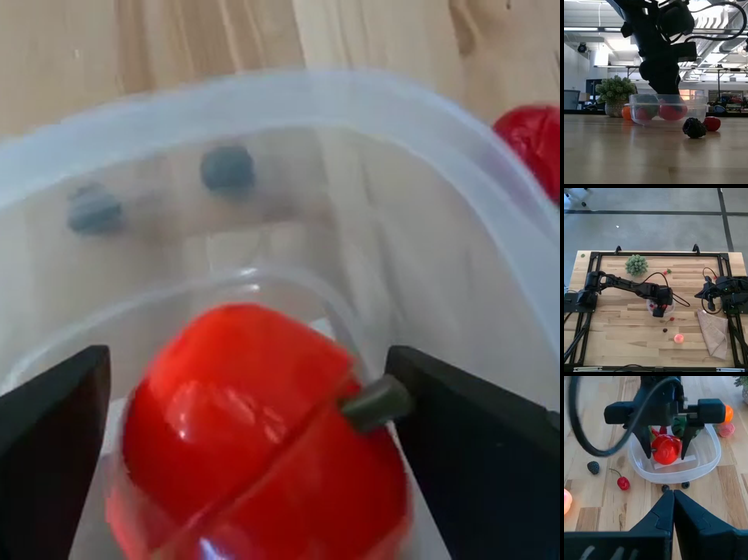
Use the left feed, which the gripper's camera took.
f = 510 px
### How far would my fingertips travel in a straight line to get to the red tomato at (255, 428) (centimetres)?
About 3.1 centimetres straight-line.

